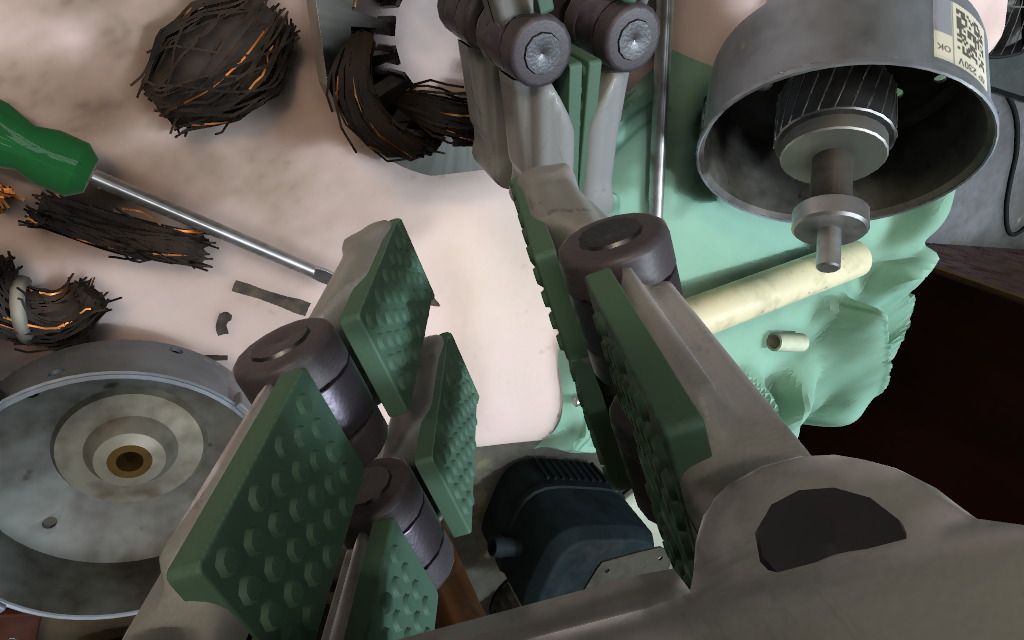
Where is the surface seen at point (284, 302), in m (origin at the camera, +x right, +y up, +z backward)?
(-0.093, 0.007, -0.254)

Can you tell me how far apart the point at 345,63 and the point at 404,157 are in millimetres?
35

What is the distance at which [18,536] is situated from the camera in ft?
0.76

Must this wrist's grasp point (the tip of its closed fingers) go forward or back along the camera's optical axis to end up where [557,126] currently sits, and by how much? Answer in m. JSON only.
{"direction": "forward", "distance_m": 0.025}

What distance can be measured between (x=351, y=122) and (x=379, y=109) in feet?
0.03

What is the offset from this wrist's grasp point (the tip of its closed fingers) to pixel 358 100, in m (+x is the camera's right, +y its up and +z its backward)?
(-0.045, 0.073, -0.069)

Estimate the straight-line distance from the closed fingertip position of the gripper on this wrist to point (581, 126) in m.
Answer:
0.06

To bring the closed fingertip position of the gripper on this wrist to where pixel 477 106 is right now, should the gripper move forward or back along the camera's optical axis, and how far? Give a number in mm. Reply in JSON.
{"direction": "forward", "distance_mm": 52}

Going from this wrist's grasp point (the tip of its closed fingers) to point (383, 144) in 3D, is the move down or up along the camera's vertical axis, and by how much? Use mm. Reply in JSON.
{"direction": "up", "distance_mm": 61}

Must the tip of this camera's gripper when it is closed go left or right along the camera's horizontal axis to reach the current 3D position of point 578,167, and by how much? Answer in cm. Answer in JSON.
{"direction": "right", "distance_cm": 2.1}

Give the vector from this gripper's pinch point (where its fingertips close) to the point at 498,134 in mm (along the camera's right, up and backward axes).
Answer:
(0, 58, -55)

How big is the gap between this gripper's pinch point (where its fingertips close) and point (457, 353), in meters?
0.02

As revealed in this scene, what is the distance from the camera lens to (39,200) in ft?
0.66

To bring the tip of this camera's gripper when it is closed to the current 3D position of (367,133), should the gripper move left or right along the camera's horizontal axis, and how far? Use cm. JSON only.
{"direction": "left", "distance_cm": 4.4}

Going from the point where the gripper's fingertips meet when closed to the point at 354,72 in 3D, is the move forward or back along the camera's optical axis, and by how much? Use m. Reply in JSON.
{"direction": "forward", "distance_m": 0.066}

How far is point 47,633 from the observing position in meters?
0.63

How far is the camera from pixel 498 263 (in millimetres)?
286

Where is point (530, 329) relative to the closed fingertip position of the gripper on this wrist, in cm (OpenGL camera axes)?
(1.3, -0.2, -18.0)

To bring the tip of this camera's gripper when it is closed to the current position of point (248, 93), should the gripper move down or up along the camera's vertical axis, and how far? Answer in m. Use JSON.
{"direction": "up", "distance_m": 0.079}
